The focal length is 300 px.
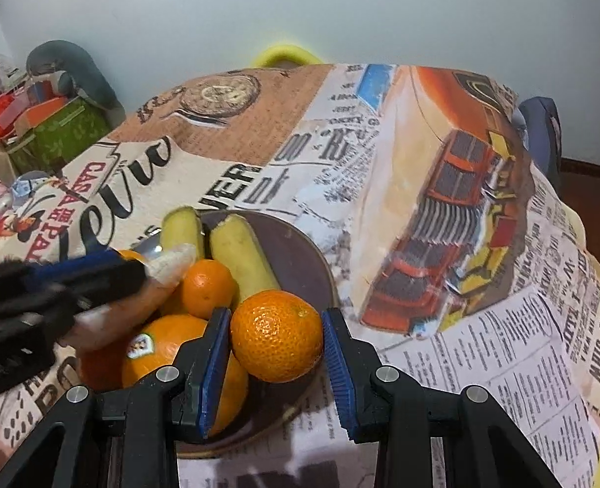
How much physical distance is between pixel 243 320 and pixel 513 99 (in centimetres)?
61.1

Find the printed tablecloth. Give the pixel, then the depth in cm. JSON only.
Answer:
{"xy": [455, 222], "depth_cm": 22.8}

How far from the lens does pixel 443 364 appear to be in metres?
0.16

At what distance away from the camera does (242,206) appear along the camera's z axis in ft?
0.95

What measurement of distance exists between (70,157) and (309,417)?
151.1cm

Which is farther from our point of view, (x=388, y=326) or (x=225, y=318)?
(x=388, y=326)

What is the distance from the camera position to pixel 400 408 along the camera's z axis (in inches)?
2.56

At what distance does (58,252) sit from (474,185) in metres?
0.42

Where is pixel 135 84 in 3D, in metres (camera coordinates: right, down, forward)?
(-0.772, -0.771, 1.162)

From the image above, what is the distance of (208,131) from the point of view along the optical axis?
38.9 centimetres

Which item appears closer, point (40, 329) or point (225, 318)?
point (40, 329)

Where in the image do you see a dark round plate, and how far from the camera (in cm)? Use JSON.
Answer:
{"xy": [302, 252], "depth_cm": 21.3}

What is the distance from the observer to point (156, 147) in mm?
342

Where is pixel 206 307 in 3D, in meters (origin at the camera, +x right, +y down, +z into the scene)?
(-0.048, 0.033, 0.150)

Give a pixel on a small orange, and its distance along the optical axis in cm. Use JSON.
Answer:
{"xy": [277, 336], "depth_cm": 10.2}

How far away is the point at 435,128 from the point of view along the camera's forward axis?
0.30m

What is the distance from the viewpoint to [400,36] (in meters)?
0.92

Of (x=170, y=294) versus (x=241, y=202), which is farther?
(x=241, y=202)

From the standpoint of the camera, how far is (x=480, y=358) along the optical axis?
15.3cm

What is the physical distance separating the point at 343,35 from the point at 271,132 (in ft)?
2.93
